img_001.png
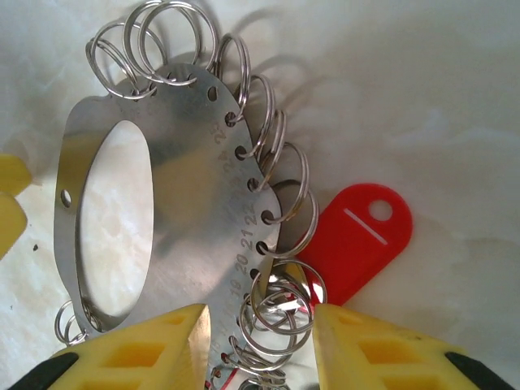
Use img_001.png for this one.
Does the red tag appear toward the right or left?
right
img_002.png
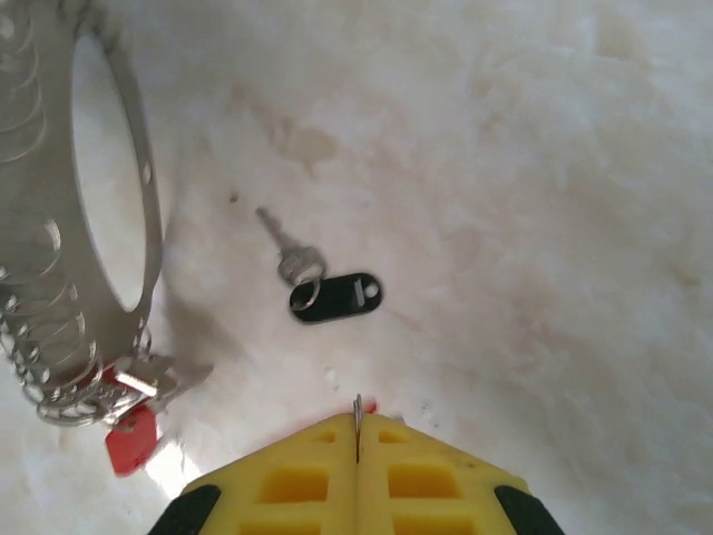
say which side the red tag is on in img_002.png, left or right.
left
